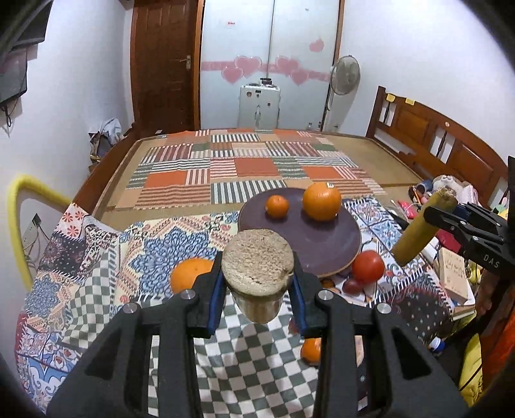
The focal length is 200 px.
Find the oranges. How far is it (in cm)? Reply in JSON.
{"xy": [322, 201], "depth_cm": 29.8}
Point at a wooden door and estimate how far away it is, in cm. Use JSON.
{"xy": [164, 64], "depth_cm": 178.6}
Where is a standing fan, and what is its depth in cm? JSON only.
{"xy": [345, 76], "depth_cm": 137.0}
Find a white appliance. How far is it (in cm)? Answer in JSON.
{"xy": [259, 106], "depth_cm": 159.3}
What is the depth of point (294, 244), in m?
0.288
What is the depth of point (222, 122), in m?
1.965
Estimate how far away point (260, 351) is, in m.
0.170
